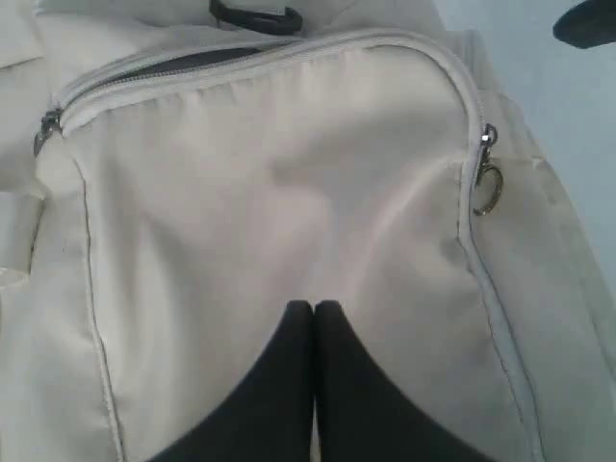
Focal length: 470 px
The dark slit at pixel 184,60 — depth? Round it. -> roughly 23 centimetres
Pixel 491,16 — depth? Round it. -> roughly 38 centimetres
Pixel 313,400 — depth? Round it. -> roughly 9 centimetres
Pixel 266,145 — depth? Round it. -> roughly 24 centimetres
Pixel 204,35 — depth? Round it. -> roughly 24 centimetres
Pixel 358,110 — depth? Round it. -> roughly 23 centimetres
